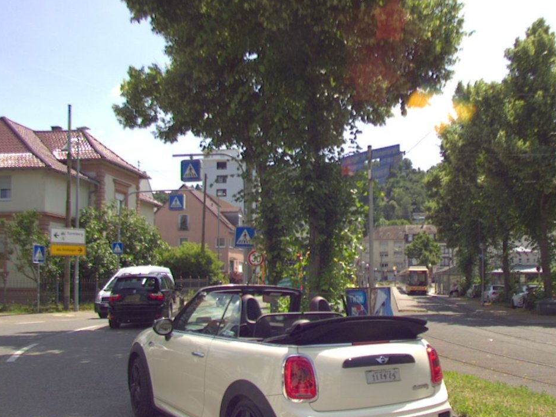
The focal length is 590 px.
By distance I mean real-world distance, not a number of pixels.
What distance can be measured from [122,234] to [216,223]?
35.7 m

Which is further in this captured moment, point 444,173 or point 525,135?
point 444,173

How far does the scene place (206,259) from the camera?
48426mm

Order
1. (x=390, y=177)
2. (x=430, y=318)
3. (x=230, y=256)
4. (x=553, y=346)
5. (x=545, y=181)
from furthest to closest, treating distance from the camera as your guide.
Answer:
(x=230, y=256) > (x=545, y=181) > (x=553, y=346) > (x=390, y=177) > (x=430, y=318)

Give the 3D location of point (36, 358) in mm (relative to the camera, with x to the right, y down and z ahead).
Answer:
(-4106, 2502, 10147)

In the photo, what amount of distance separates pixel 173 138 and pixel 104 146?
2560 centimetres

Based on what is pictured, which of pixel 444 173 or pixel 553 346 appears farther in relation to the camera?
pixel 444 173

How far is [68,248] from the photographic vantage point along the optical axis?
28.2 metres

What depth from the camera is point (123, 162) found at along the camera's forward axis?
41783 millimetres

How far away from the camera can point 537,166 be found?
25.0m

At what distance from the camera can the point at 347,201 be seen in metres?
12.8

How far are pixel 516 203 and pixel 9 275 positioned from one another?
26.8 meters

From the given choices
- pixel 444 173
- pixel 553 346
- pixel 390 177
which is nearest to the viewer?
pixel 390 177

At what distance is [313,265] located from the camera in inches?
502

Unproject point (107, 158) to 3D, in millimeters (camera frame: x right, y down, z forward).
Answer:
(-10457, -2947, 37353)

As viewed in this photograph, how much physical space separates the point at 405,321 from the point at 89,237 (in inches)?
1228

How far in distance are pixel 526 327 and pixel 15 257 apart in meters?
26.1

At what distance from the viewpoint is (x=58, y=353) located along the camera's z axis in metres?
11.0

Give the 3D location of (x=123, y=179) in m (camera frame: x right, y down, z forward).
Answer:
(-10.24, -1.81, 40.33)

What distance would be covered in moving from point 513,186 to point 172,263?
2901 cm

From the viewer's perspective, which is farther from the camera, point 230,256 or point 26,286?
point 230,256

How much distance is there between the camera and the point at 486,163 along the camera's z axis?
32.2 meters

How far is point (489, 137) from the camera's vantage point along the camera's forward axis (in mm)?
26741
